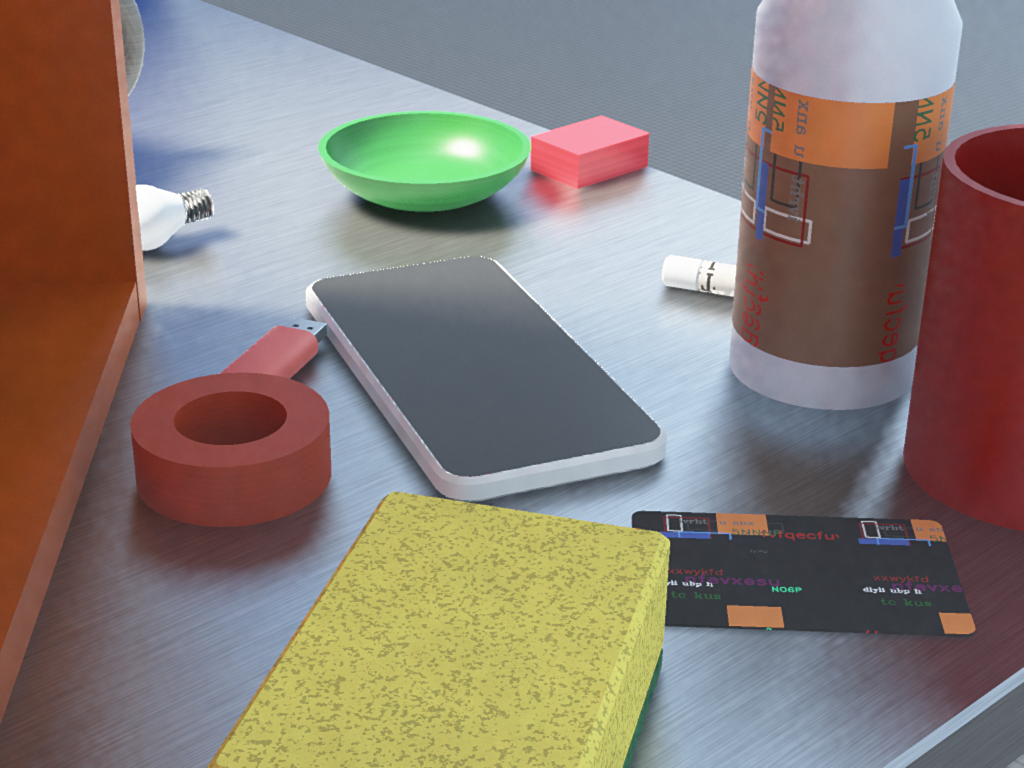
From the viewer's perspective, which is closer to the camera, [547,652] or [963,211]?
[547,652]

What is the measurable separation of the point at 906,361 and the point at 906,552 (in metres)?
0.095

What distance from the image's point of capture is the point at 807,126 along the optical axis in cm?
50.6

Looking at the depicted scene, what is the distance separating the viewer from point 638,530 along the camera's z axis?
0.409 m

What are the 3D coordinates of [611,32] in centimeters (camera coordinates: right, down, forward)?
(24.4, -86.2, 425.6)

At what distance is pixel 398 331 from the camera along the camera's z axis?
57.0cm

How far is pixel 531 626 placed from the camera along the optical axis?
37.4cm

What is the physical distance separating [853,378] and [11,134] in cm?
28.0

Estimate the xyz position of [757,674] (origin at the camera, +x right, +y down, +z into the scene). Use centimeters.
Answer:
(6.0, 7.1, 42.2)

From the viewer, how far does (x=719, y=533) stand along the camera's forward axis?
0.477 metres

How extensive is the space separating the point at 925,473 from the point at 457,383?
0.471 ft

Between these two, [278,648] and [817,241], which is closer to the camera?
[278,648]

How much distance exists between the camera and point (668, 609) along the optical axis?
445 millimetres

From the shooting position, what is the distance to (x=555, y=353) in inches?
21.95

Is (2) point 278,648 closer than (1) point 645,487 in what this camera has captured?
Yes

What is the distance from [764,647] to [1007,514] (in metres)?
0.094

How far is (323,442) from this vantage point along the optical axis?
1.607 ft
